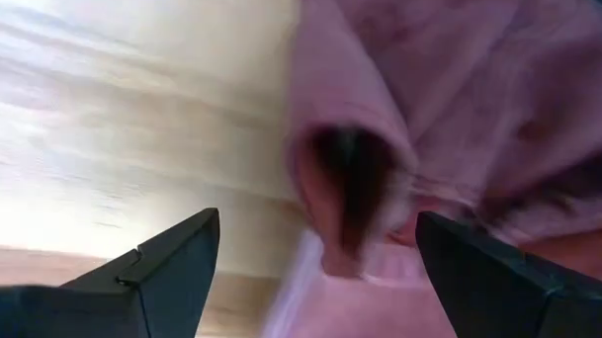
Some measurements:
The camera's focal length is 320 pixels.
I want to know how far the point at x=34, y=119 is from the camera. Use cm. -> That's 10.6 centimeters.
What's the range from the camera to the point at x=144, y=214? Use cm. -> That's 13.1 centimeters.
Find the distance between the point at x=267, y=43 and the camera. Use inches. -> I'd estimate 4.5 inches.
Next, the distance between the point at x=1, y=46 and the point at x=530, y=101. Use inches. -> About 8.2 inches apart.
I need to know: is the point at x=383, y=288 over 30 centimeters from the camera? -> no
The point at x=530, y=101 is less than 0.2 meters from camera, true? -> yes
